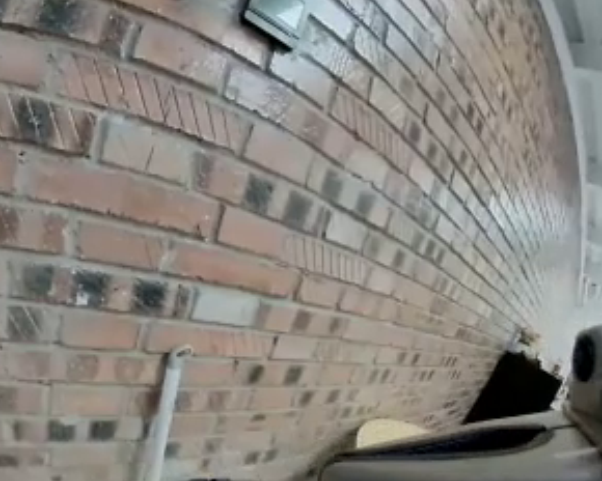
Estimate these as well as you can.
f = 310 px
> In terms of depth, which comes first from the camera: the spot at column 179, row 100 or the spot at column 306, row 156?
the spot at column 179, row 100
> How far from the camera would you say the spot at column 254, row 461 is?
approx. 60.6 centimetres
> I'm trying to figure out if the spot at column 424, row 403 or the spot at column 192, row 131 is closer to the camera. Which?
the spot at column 192, row 131
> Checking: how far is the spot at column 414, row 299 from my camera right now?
approx. 85.6 centimetres
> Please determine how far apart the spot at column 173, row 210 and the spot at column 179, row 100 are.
approx. 13.5 centimetres
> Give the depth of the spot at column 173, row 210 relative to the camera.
approx. 38.2 centimetres
